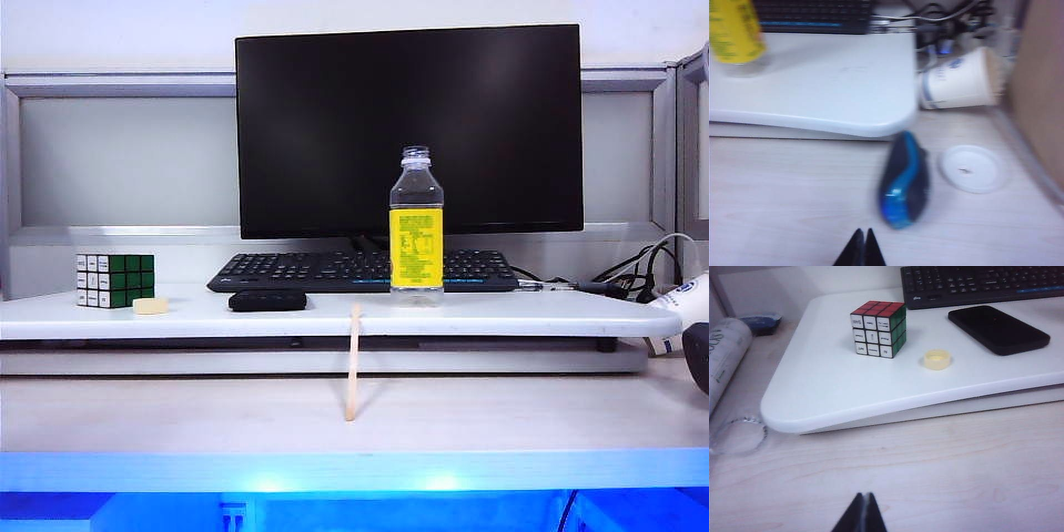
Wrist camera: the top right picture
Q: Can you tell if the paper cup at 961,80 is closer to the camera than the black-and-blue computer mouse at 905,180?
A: no
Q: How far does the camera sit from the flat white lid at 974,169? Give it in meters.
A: It's 0.282 meters away.
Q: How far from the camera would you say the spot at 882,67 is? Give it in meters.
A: Roughly 0.356 meters.
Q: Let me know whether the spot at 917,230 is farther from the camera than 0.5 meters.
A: no
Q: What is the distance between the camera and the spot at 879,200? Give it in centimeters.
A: Roughly 20.8 centimeters.
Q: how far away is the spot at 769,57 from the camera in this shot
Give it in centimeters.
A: 37.9 centimeters, roughly.
